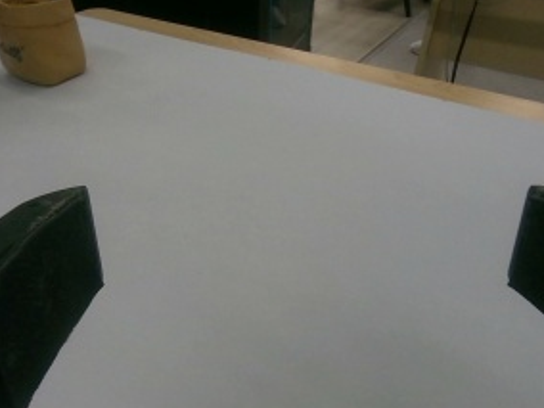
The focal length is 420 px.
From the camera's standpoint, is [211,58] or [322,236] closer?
[322,236]

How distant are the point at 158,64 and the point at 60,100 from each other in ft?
0.394

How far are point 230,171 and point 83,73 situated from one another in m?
0.245

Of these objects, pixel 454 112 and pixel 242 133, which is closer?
pixel 242 133

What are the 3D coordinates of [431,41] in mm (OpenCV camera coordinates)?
(573, -583, 1488)

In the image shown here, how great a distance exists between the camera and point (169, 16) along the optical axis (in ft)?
4.658

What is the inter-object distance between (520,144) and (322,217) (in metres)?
0.203

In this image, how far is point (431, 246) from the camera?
257 mm

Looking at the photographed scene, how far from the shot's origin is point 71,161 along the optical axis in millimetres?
320

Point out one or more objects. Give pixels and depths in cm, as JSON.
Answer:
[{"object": "cup", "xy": [39, 33], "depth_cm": 38.9}]

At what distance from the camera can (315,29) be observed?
283.8cm

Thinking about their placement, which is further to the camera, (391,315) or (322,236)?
(322,236)

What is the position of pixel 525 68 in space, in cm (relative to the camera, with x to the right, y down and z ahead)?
(84.8, -45.4, 138.1)

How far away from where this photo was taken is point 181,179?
1.005 ft

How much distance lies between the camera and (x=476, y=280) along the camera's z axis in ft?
0.772

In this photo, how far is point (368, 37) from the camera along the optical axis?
274.7 cm

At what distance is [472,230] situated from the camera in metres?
0.267

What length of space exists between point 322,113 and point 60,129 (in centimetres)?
23.1
